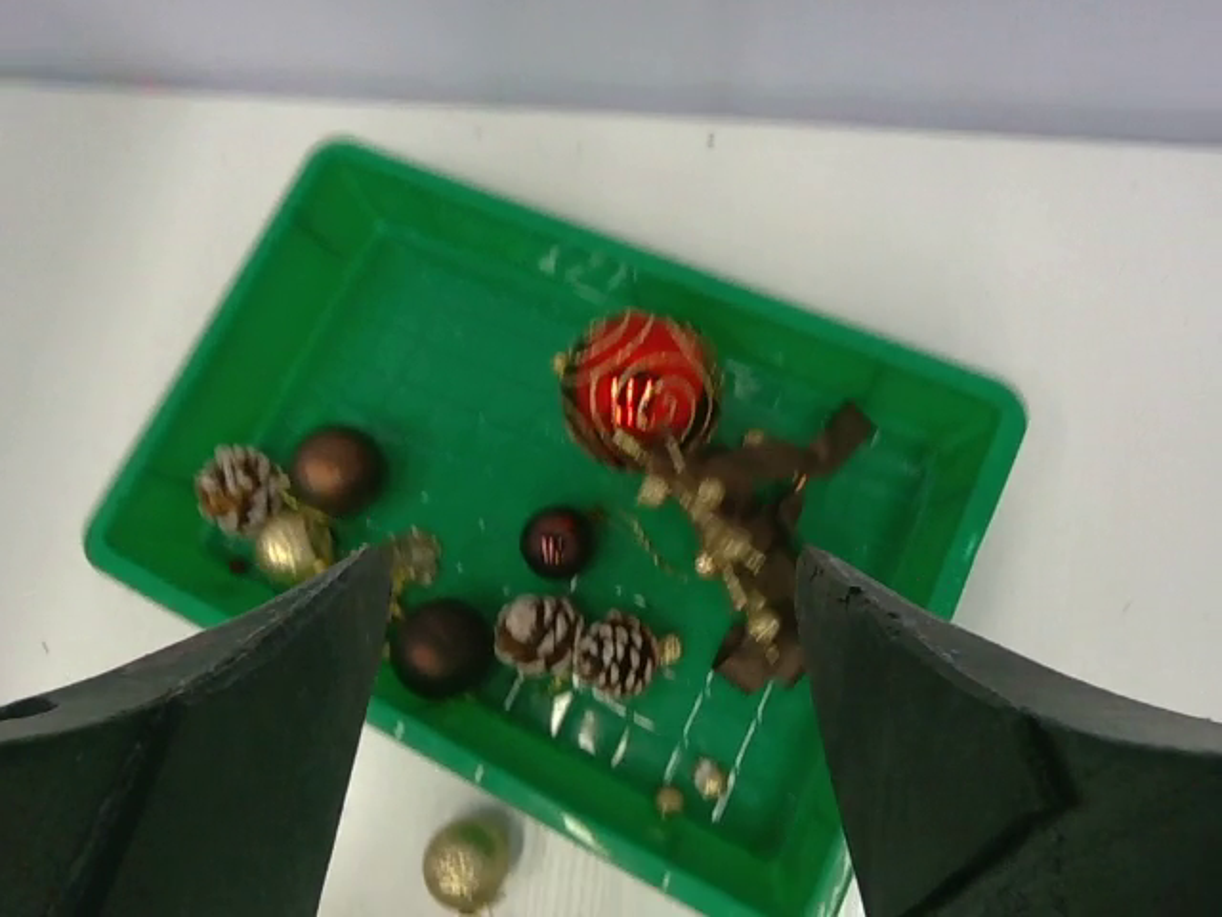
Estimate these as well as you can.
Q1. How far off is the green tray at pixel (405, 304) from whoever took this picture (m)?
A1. approx. 0.427 m

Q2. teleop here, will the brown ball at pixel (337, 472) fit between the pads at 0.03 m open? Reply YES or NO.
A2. NO

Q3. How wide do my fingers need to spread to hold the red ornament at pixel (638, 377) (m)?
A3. approx. 0.069 m

